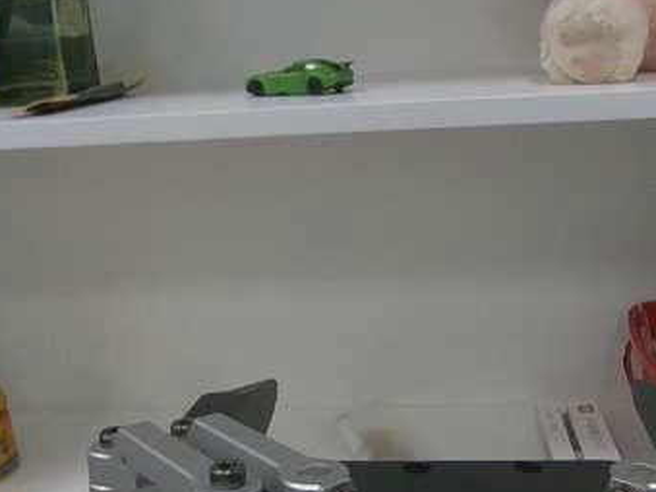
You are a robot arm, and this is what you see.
measured depth of pixel (376, 113) (inches)	18.9
pixel (486, 403) z-depth (inches)	30.8
real distance pixel (581, 270) to pixel (312, 223) (inches)	10.6
depth of pixel (581, 270) (inches)	28.5
